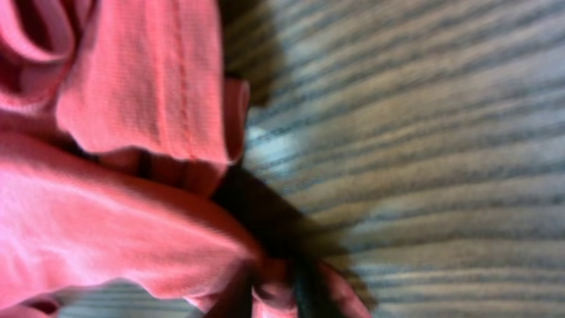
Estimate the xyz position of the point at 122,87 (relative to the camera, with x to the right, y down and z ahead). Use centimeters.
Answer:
(-3.7, -1.7, 6.6)

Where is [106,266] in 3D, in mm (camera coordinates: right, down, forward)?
(-65, 41, 106)

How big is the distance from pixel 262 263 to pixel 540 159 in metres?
0.07

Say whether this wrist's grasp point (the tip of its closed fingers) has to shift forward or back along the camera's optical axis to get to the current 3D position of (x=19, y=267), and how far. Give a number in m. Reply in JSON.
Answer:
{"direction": "forward", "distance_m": 0.039}

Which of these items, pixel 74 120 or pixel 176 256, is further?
pixel 176 256

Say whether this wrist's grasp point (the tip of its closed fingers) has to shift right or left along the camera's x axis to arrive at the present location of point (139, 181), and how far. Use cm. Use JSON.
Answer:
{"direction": "left", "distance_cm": 3.9}

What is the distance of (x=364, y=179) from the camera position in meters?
0.07

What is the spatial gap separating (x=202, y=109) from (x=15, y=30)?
5.1 cm

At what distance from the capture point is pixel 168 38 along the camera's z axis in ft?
0.20

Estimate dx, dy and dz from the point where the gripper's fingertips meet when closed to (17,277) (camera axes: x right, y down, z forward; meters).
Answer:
(-0.131, 0.025, 0.047)

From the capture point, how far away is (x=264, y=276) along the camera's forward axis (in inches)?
3.37

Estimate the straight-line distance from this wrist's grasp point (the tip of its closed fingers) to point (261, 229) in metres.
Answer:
0.01

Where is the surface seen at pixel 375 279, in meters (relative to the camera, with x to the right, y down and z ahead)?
(0.031, 0.039, 0.091)

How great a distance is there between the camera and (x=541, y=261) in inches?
2.69

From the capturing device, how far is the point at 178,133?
69 millimetres

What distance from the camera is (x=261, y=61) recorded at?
0.231 ft

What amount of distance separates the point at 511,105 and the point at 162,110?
74 millimetres

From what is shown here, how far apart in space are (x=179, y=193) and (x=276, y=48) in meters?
0.05

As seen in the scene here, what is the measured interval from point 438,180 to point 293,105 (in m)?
0.04

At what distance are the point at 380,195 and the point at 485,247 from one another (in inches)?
1.13

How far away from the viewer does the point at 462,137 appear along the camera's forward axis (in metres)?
0.06

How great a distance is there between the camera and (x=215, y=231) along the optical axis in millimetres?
83

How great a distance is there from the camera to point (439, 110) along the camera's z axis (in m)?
0.06

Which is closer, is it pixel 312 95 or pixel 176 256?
pixel 312 95
